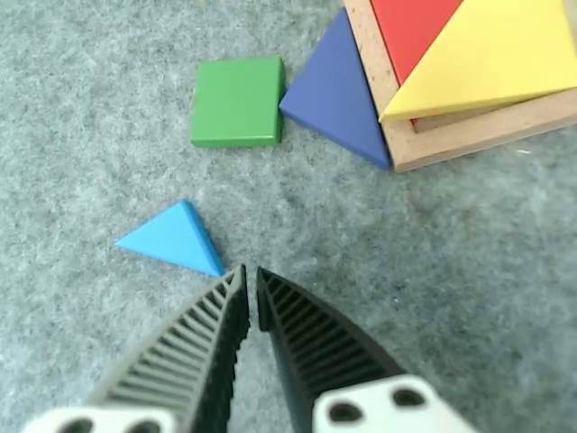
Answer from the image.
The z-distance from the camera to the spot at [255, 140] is 0.171m.
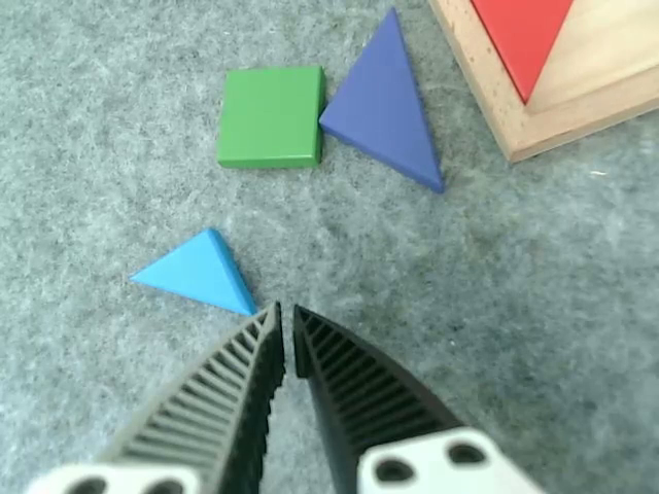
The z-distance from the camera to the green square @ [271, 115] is 0.174m.
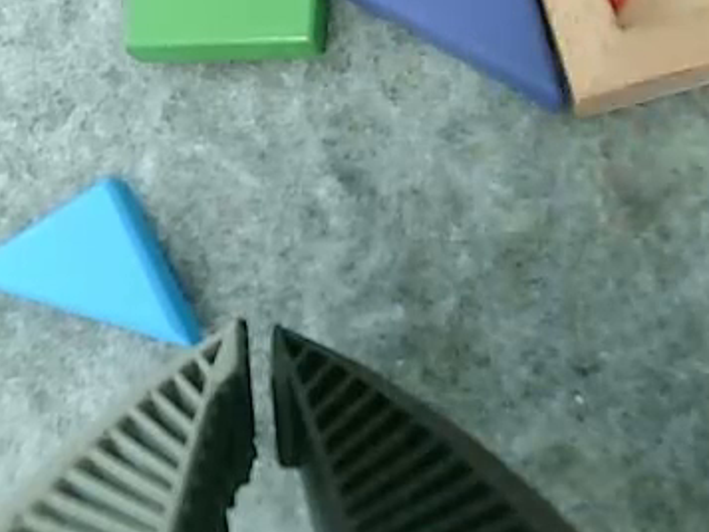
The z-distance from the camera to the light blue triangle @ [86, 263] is 0.161m.
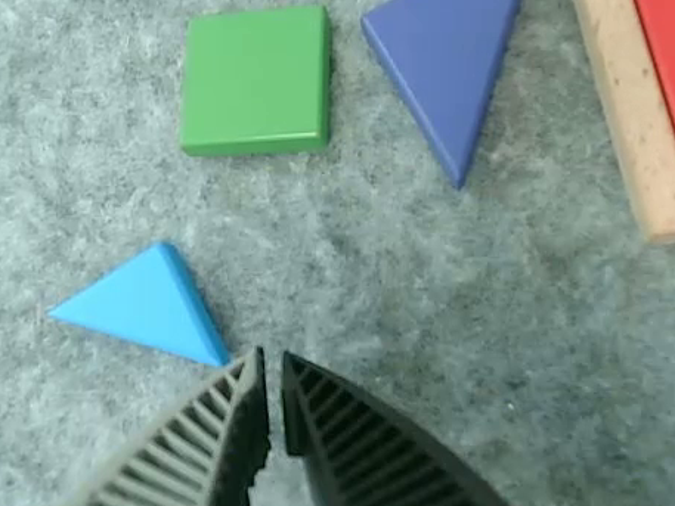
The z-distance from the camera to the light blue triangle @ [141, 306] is 0.162m.
